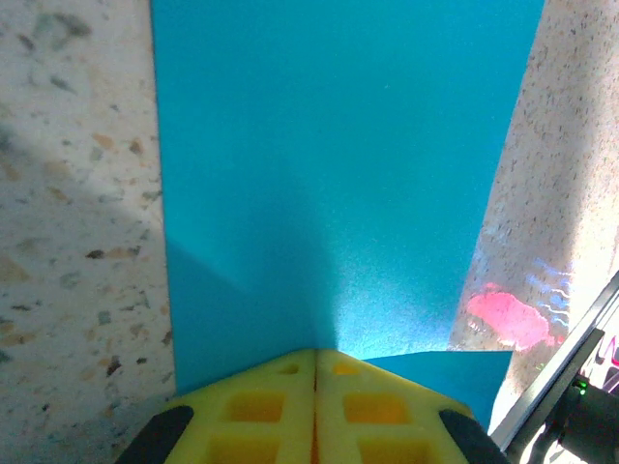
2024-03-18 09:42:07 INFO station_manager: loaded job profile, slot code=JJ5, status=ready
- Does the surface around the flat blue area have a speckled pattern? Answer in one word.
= Yes
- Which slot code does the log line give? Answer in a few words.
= Slot code JJ5
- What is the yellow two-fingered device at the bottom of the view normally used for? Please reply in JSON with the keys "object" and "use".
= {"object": "gripper", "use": "grasping and holding things"}
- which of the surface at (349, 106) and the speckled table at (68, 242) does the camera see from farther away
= surface at (349, 106)
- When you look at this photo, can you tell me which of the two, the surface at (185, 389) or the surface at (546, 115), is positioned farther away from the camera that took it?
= surface at (546, 115)
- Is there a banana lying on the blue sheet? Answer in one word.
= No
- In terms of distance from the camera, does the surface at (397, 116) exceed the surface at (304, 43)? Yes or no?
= Yes.
